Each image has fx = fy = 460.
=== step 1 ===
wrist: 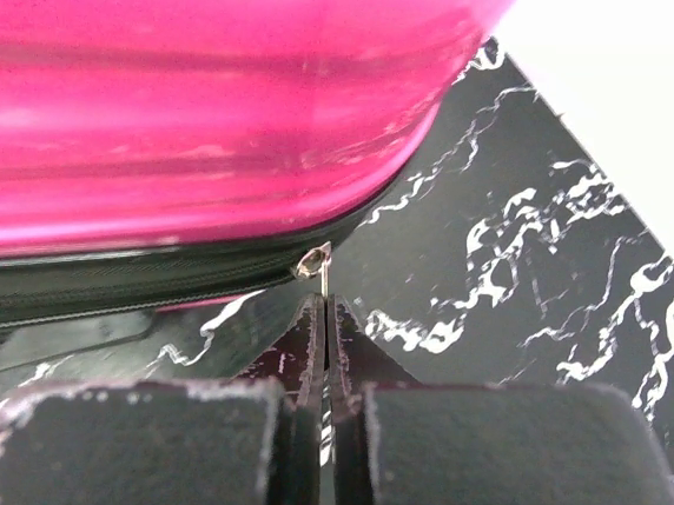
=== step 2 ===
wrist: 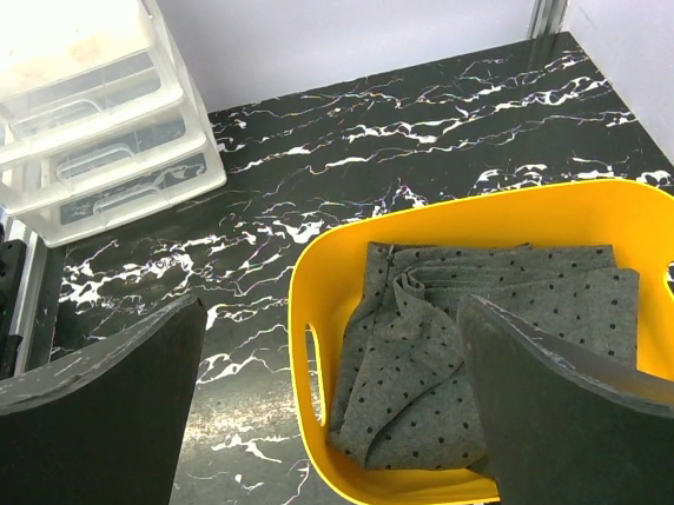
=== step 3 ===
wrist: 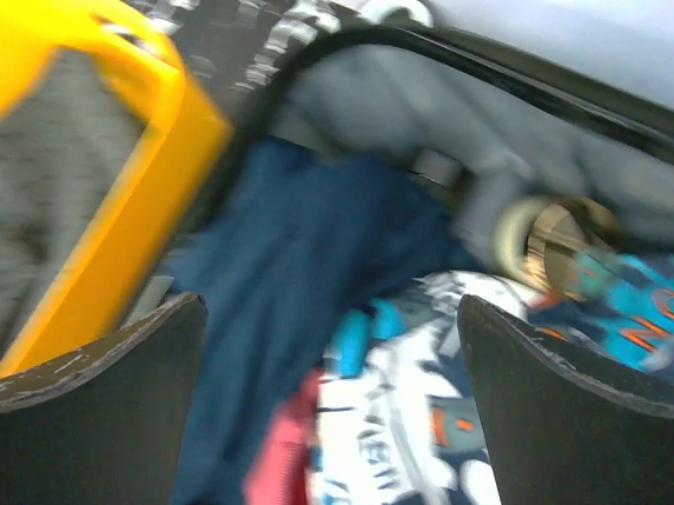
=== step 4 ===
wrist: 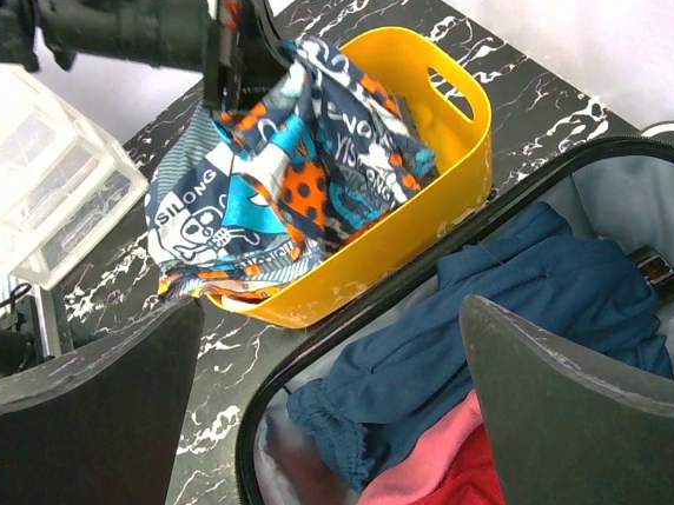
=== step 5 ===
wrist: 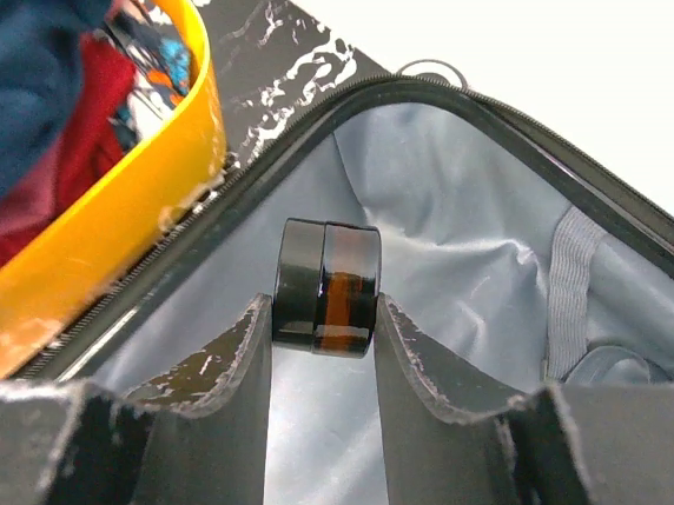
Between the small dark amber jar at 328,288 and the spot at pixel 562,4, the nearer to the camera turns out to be the small dark amber jar at 328,288.
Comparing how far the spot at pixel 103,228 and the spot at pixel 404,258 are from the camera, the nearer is the spot at pixel 103,228.
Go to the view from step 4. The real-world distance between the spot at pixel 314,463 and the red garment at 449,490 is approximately fourteen centimetres.
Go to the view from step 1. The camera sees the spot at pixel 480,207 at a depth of thirty-three centimetres.
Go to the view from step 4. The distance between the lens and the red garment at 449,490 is twenty-nine centimetres.
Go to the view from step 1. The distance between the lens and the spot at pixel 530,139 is thirty-six centimetres.
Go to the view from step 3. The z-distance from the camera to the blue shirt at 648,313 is twenty-five centimetres.
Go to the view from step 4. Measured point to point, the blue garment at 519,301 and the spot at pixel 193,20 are twenty-nine centimetres apart.
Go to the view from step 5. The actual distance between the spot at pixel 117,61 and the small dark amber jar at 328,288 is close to nineteen centimetres.
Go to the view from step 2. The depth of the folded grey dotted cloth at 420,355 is thirty-nine centimetres.
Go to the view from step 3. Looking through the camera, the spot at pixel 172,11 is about forty-two centimetres away.
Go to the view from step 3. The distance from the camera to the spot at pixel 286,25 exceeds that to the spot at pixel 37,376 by thirty centimetres.
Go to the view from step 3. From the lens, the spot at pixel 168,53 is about twenty-seven centimetres away.
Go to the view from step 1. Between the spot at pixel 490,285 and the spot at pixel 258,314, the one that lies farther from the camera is the spot at pixel 490,285.
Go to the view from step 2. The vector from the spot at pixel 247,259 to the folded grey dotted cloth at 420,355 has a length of twenty-two centimetres.
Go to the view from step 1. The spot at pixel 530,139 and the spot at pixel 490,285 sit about thirteen centimetres from each other.
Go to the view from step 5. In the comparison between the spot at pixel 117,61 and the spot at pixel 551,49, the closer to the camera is the spot at pixel 117,61.
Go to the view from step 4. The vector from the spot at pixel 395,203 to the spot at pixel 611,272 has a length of seventeen centimetres.
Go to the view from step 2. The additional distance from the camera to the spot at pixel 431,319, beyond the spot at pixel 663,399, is thirty centimetres.
